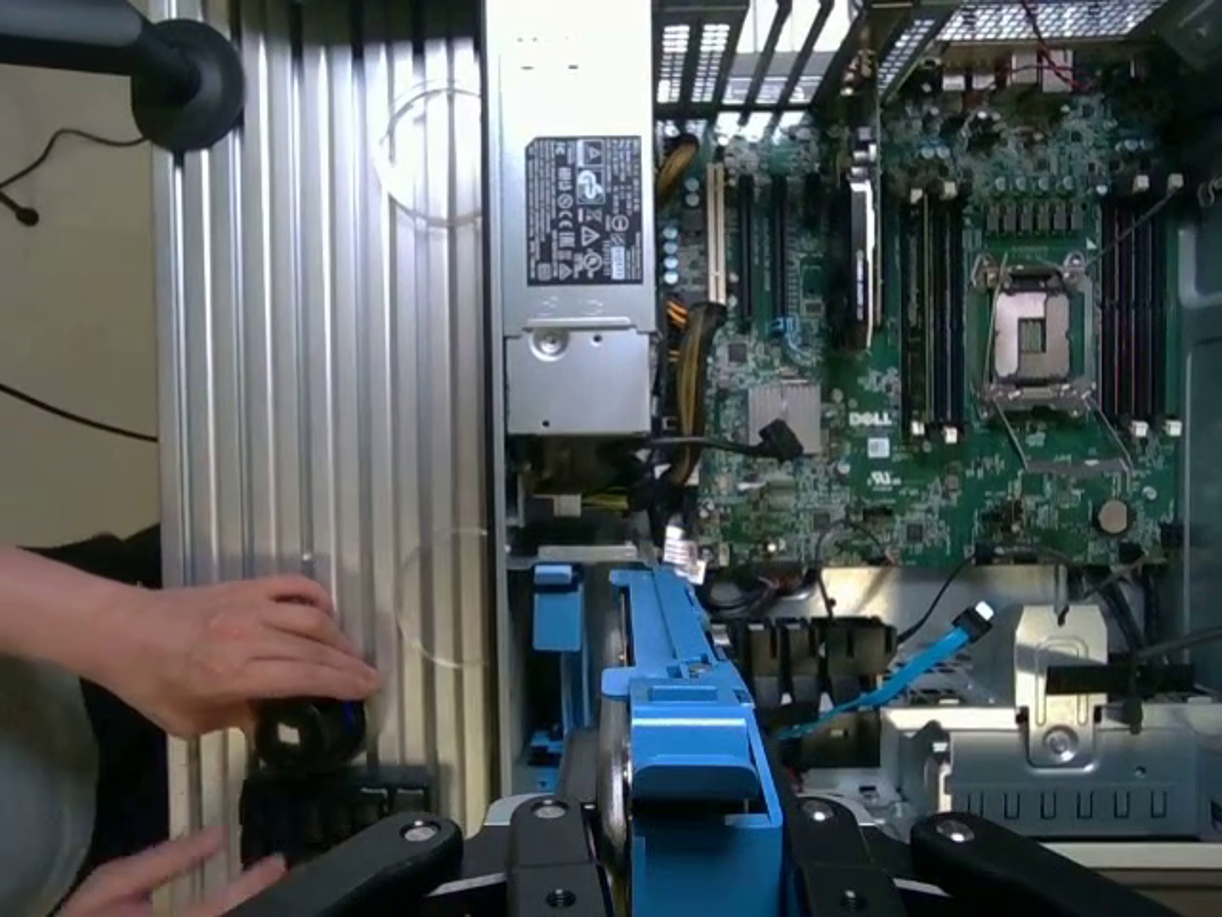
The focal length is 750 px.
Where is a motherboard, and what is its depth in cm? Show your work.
Position in the image: (995, 405)
Opposite edges: (918, 90), (922, 564)
Apparent size = sqrt((922 - 918)^2 + (564 - 90)^2) = 474 px
Actual size ≈ 29.7 cm
Depth = focal length * actual size / apparent size = 750 * 29.7 / 474 = 47.0 cm
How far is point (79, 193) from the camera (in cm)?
139.3
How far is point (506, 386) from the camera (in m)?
0.33
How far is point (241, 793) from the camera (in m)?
0.49
